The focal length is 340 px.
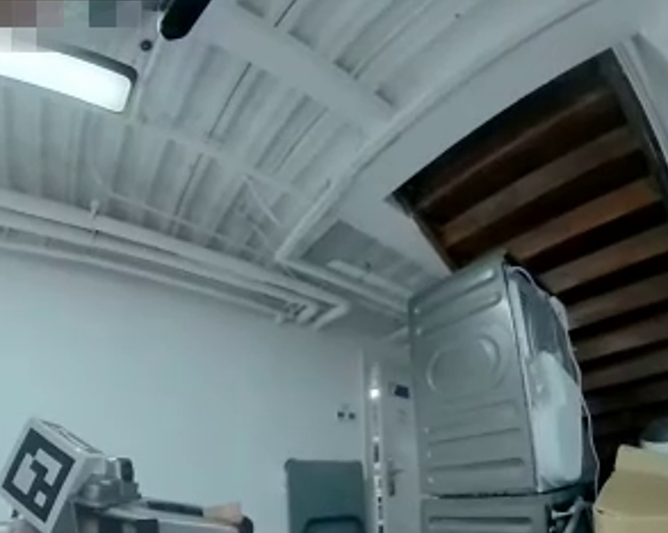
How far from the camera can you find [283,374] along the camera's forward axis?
2.51 metres

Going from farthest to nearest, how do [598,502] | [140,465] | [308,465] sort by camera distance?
[308,465]
[140,465]
[598,502]

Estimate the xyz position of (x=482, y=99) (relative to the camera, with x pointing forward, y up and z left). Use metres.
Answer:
(1.397, 0.737, -0.570)

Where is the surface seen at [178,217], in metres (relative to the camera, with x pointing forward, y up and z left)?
(2.385, 0.351, 1.013)

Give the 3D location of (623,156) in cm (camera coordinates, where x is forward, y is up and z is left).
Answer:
(129.9, 61.9, -125.5)

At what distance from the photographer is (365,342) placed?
121.97 inches

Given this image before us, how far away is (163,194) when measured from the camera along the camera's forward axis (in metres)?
2.24

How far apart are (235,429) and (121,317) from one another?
1.01 metres

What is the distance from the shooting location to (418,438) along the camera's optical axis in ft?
3.70

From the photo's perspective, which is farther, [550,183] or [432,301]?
[550,183]

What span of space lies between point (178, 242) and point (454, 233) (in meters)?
1.59

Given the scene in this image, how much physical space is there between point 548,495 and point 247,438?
6.270ft

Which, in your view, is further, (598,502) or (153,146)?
(153,146)

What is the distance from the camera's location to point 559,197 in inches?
62.07

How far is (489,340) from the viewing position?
1052 mm

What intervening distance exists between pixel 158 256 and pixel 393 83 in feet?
5.25

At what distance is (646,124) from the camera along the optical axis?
1.22m

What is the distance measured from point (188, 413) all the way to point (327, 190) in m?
1.53

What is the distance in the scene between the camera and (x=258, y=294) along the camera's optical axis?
2.65m

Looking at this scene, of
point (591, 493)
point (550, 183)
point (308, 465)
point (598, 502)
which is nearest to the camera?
point (598, 502)

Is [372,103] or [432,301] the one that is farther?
[372,103]

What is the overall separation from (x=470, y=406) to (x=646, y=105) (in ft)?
5.22

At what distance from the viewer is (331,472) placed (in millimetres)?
2121
